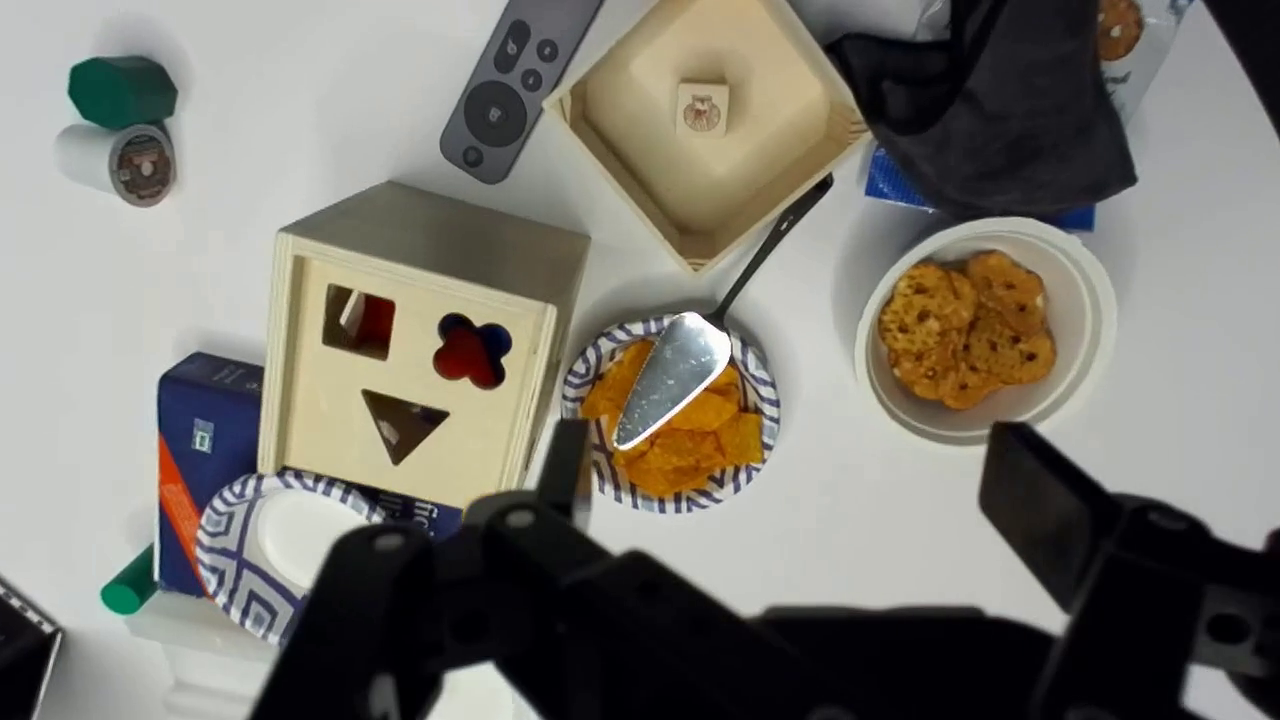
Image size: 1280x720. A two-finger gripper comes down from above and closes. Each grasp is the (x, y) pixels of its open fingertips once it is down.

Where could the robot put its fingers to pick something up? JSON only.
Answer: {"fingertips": [[661, 108], [743, 108]]}

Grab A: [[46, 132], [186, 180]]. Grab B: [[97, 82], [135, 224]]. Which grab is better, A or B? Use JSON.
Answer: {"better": "A", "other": "finger_hits_object"}

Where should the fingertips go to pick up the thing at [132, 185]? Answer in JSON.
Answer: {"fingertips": [[44, 105], [188, 163]]}

